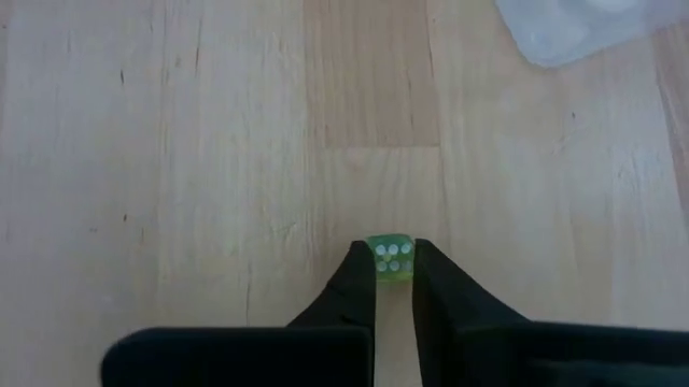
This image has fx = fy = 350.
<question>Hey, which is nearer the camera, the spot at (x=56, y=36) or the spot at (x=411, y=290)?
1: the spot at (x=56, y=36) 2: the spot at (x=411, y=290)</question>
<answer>2: the spot at (x=411, y=290)</answer>
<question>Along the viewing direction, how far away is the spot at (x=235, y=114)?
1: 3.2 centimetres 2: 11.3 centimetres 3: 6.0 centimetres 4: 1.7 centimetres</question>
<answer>2: 11.3 centimetres</answer>
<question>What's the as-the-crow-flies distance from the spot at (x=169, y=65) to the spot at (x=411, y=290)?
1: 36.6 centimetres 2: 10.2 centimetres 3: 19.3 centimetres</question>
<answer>2: 10.2 centimetres</answer>
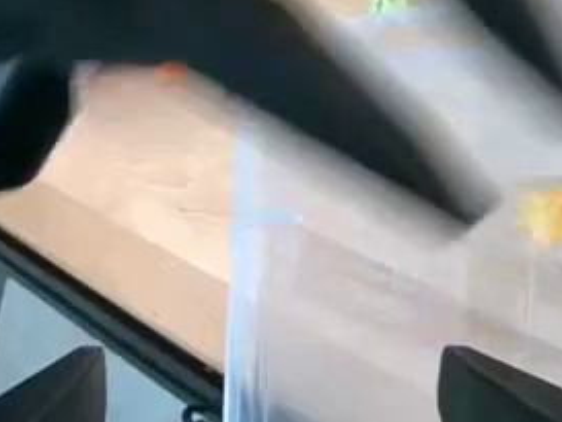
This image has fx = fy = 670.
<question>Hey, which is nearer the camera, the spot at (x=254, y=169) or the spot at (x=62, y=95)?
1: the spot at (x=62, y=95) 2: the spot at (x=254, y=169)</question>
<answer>1: the spot at (x=62, y=95)</answer>
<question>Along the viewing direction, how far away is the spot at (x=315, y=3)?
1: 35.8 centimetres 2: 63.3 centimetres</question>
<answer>1: 35.8 centimetres</answer>
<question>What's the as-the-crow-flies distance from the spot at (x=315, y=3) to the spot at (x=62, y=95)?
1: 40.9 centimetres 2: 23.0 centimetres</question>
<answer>2: 23.0 centimetres</answer>
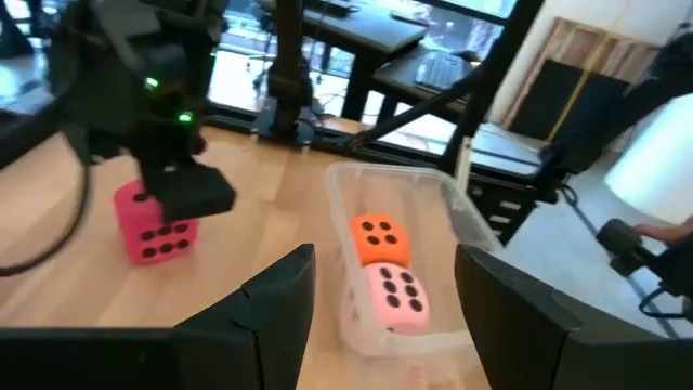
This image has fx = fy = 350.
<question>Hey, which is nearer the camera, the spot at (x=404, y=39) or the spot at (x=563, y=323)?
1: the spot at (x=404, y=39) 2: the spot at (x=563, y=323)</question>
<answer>2: the spot at (x=563, y=323)</answer>
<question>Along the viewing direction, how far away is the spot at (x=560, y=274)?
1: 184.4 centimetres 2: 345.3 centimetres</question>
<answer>1: 184.4 centimetres</answer>
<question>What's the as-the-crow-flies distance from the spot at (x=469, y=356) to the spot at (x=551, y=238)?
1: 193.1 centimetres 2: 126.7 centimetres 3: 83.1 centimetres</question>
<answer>1: 193.1 centimetres</answer>
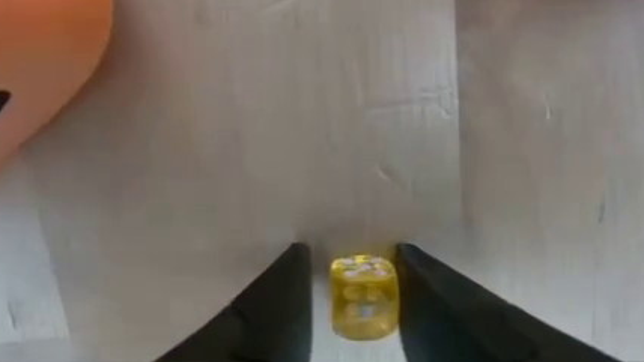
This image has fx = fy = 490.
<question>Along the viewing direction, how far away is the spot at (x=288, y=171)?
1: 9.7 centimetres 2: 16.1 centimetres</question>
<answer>1: 9.7 centimetres</answer>
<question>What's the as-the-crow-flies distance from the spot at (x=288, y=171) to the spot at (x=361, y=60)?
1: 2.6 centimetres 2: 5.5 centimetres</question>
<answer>1: 2.6 centimetres</answer>
